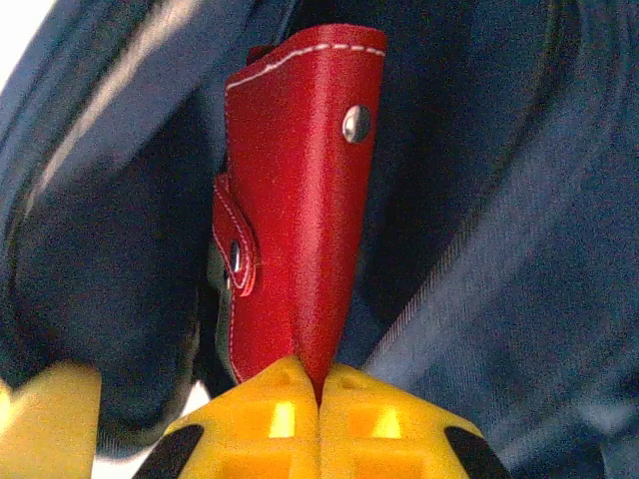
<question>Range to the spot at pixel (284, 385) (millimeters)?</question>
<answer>78mm</answer>
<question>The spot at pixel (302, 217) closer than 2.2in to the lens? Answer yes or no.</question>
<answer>no</answer>
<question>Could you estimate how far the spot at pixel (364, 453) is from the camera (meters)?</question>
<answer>0.057m</answer>
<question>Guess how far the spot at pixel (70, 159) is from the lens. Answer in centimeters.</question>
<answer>10.0cm</answer>
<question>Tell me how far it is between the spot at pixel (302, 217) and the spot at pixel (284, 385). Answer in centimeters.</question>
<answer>3.4cm</answer>
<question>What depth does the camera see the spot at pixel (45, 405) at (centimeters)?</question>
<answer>11.6cm</answer>
